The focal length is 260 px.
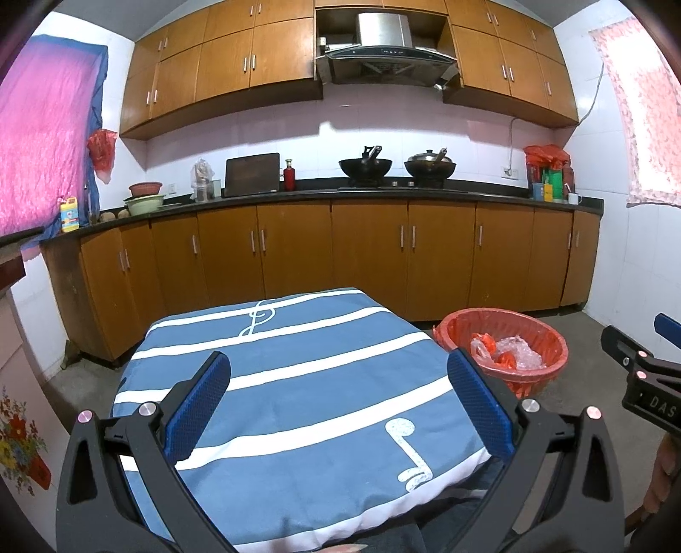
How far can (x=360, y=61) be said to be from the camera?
1.165 metres

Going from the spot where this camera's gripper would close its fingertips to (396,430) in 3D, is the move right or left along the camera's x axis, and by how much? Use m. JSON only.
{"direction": "right", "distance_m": 0.066}

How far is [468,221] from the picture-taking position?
1.226 meters

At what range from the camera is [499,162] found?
1.600m

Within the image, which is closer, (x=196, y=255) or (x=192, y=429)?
(x=192, y=429)

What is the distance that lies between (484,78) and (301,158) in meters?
1.397

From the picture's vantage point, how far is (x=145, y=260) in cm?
127.0

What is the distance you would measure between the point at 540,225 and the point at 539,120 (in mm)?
1057

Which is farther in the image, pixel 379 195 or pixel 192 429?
pixel 379 195

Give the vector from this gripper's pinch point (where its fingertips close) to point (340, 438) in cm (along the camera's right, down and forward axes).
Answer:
(0.0, 14.7, 12.4)

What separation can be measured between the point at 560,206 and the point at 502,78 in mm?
920

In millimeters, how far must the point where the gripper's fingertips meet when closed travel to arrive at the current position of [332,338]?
352

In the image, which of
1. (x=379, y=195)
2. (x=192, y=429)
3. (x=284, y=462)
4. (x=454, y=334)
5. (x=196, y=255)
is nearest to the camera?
(x=192, y=429)

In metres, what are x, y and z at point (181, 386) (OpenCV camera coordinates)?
(-0.058, 0.040, 0.077)

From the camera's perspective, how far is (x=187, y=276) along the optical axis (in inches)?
54.82

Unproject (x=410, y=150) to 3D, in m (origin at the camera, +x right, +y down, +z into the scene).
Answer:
(0.488, -0.877, 1.639)

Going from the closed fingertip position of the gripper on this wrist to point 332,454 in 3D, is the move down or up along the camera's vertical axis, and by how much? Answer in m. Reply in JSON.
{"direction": "down", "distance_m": 0.155}

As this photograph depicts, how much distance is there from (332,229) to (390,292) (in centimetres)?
44.6

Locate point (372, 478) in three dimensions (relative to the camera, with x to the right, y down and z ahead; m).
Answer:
(0.032, 0.200, 0.202)

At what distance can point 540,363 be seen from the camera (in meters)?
0.366

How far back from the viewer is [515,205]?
1174 mm

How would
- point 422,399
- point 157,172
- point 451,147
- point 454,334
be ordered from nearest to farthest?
point 422,399 < point 454,334 < point 451,147 < point 157,172

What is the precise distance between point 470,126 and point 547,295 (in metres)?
1.324

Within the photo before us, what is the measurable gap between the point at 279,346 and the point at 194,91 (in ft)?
5.841

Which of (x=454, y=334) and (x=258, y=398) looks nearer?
(x=258, y=398)

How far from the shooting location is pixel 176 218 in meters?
1.292

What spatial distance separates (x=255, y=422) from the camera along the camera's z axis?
0.273 meters
